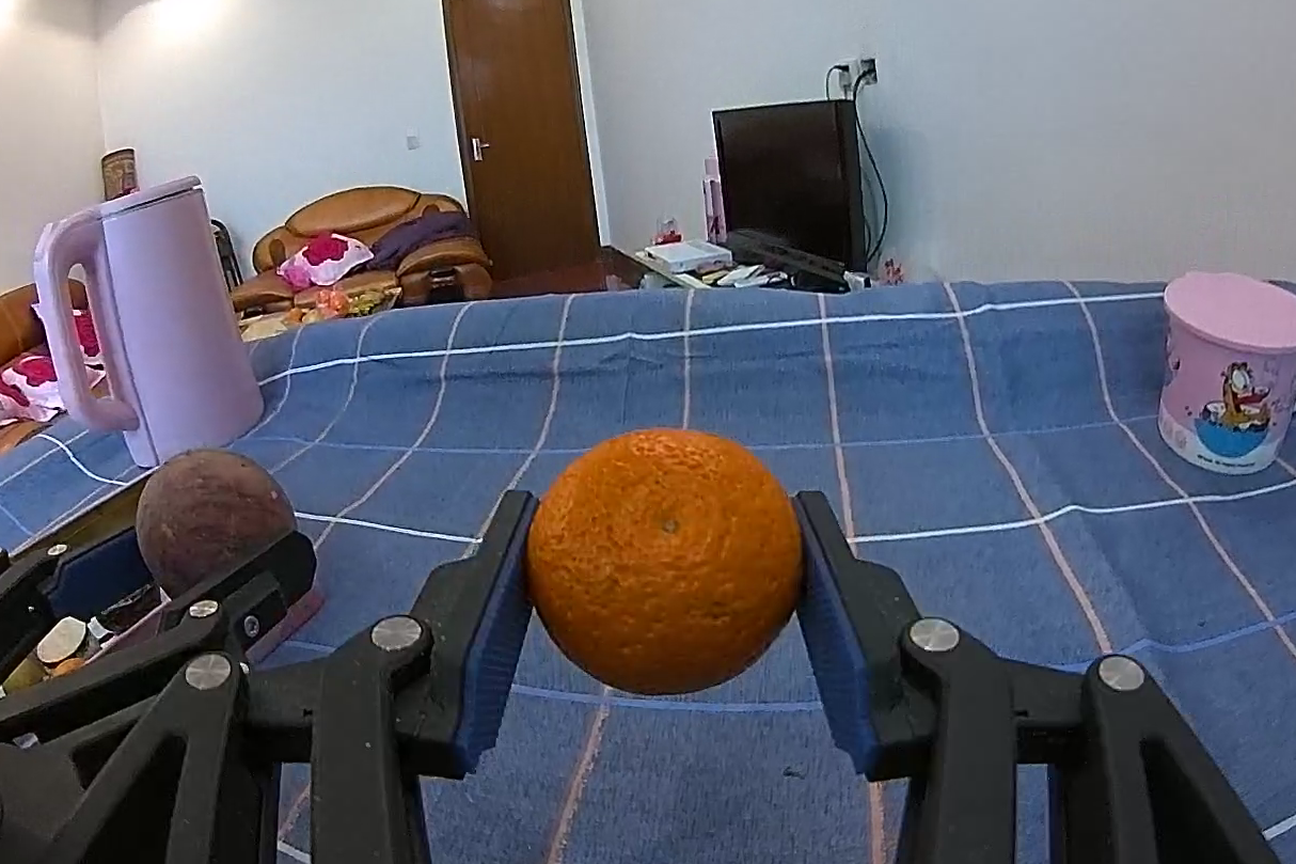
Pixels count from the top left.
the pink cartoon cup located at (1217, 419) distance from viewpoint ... 9.6 inches
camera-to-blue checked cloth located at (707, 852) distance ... 5.5 inches
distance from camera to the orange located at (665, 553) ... 3.6 inches
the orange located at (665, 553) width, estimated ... 1.7 inches
